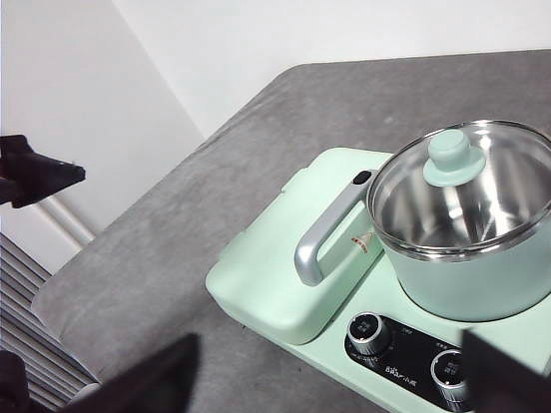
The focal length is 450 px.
If this photo were mirrored horizontally, on which side of the gripper would the lid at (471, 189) appear, right or left?
A: right
B: left
B
Would the lid survive a crop that discards everything to the right of the gripper?
A: yes
B: no
B
